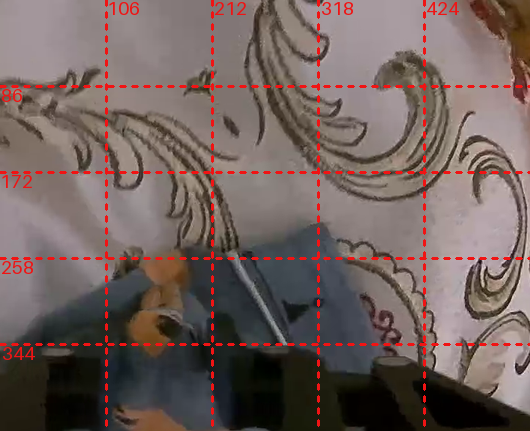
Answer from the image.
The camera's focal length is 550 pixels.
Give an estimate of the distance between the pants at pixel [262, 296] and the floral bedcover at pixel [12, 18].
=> around 5.1 inches
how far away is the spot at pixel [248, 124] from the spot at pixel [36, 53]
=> around 3.1 inches
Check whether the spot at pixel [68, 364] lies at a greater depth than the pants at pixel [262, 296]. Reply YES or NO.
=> NO
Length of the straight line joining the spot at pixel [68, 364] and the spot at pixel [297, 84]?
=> around 5.0 inches
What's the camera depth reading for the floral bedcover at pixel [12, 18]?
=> around 6.3 inches
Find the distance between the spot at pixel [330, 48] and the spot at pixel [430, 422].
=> around 5.4 inches
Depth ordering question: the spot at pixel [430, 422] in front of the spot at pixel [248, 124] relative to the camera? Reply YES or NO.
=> YES
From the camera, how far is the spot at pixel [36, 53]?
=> around 6.6 inches
